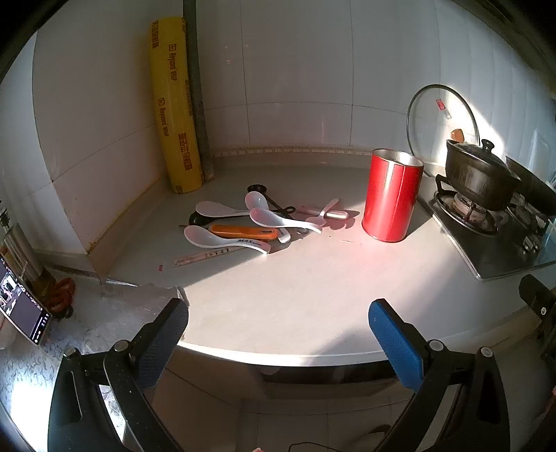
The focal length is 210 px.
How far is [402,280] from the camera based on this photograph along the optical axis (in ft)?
0.854

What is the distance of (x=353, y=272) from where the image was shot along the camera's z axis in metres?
0.282

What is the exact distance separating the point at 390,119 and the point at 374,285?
51.8 centimetres

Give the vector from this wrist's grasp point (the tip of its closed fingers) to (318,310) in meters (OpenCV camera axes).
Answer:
(0.049, 0.050, 0.109)

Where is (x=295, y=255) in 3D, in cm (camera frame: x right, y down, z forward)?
(2.7, 2.6, 31.6)

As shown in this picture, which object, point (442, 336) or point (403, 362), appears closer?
point (403, 362)

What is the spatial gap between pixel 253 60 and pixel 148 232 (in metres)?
0.510

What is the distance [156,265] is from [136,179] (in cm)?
22.6

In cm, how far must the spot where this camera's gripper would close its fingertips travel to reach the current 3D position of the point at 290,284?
14.6

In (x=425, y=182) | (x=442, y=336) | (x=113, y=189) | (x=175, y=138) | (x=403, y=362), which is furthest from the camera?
(x=425, y=182)

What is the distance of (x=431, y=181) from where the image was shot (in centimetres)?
50.6

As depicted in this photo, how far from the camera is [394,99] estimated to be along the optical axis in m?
0.454

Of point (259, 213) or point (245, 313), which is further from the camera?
point (259, 213)

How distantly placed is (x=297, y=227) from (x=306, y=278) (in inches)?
4.52

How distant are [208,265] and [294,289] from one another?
133 mm

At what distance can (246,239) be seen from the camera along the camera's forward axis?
32.2 centimetres

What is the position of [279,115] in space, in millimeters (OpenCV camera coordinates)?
(9, -344, 531)

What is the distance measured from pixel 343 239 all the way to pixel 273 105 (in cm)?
42.6

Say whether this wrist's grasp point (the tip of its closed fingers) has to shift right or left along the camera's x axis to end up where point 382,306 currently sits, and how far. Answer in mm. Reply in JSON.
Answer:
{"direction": "right", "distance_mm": 51}

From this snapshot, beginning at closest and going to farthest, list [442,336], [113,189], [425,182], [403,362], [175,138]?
[403,362] → [442,336] → [113,189] → [175,138] → [425,182]

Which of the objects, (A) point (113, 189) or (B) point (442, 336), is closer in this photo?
(B) point (442, 336)

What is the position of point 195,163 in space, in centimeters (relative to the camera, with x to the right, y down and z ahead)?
(-20.2, -18.5, 48.2)

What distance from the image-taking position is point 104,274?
0.939 feet

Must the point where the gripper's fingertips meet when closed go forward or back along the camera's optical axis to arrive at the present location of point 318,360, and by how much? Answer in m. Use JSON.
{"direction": "forward", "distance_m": 0.065}

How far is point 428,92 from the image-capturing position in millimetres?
409

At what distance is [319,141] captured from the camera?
1.869ft

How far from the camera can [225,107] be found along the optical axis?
51.9 centimetres
